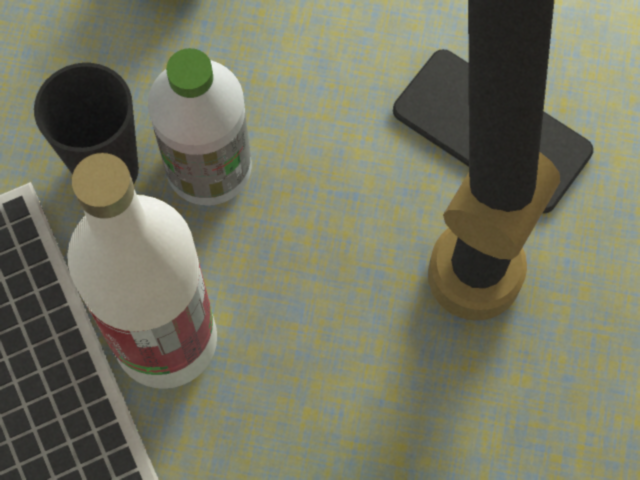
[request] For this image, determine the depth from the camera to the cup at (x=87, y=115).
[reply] ~967 millimeters.
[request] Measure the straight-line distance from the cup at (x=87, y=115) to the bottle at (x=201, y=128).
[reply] ~127 millimeters.
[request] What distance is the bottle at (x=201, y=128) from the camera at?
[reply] ~882 millimeters.
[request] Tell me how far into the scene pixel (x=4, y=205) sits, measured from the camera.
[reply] ~976 millimeters.
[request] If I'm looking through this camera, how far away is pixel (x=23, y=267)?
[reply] ~960 millimeters.
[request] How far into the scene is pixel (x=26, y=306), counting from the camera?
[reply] ~949 millimeters.
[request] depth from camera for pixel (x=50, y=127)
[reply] ~927 millimeters.
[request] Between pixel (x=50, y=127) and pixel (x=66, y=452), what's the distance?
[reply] ~229 millimeters.
